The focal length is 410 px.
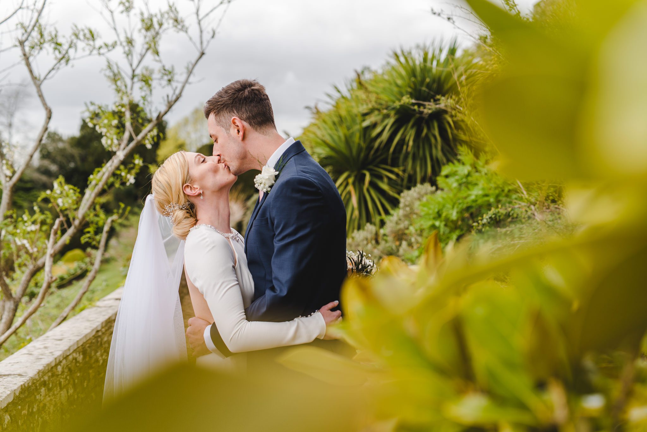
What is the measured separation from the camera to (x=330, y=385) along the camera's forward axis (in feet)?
0.98

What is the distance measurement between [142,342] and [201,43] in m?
4.35

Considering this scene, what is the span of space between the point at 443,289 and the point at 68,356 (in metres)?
3.65

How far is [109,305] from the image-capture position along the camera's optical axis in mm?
4305

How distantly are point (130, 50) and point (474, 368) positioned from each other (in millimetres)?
6026

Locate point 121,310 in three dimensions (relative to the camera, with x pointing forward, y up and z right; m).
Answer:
(2.88, -0.67, -1.44)

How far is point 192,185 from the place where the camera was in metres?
2.70

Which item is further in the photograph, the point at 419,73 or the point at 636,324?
the point at 419,73

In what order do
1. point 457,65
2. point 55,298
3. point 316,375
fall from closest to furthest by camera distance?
1. point 316,375
2. point 457,65
3. point 55,298

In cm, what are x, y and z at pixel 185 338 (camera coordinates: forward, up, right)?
(333, -101, -113)

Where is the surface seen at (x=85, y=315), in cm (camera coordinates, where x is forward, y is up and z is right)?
(391, -96, -230)

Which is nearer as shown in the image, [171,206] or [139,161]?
[171,206]

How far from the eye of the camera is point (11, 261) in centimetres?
1162

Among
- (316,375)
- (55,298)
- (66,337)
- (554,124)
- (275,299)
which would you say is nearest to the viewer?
(554,124)

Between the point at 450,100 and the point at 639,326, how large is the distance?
399 cm

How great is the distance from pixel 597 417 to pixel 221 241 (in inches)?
85.7

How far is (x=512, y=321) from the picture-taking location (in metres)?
0.27

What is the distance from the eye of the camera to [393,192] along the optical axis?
22.3 ft

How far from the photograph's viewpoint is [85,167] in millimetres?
21281

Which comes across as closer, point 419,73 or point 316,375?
point 316,375

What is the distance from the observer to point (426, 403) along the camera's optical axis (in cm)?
30

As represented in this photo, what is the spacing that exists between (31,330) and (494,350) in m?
7.80

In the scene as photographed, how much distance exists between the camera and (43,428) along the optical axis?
8.93ft
